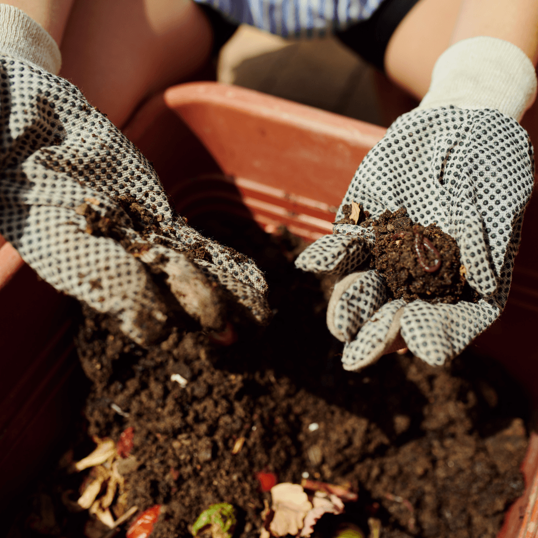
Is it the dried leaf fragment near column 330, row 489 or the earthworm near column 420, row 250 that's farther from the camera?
the dried leaf fragment
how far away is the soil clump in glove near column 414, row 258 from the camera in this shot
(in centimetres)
23.2 cm
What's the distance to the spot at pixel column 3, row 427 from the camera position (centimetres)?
29.3 cm
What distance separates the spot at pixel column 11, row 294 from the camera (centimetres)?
27.1 cm
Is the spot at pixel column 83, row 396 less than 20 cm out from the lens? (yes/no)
no
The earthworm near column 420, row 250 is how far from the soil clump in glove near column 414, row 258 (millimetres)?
5 mm
